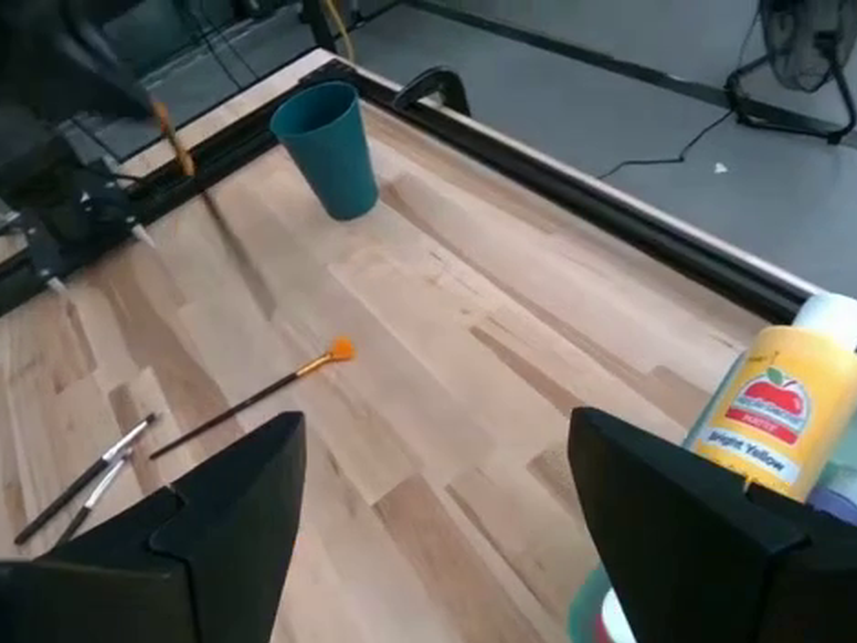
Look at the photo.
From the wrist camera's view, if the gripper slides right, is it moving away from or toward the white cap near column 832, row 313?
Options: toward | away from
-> toward
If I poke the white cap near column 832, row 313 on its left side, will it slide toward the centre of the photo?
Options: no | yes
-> no
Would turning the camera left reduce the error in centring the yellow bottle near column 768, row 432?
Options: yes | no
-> no
